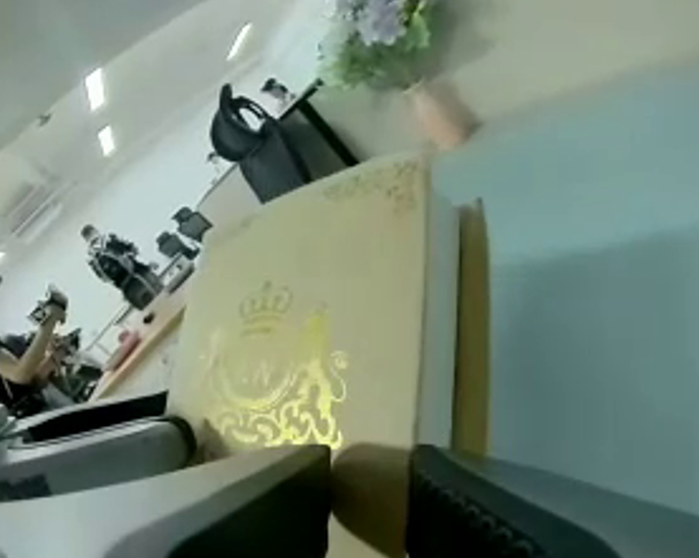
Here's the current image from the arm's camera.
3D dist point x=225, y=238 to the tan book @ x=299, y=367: 3 inches
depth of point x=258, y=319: 6 inches
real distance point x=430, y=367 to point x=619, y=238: 9 inches
